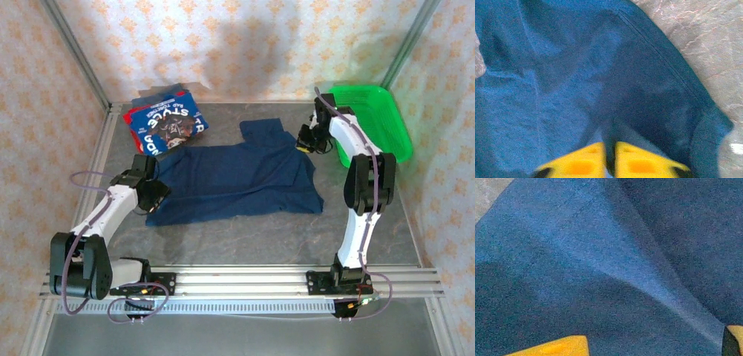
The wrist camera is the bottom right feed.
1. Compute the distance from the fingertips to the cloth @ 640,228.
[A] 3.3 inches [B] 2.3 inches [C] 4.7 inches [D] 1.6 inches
B
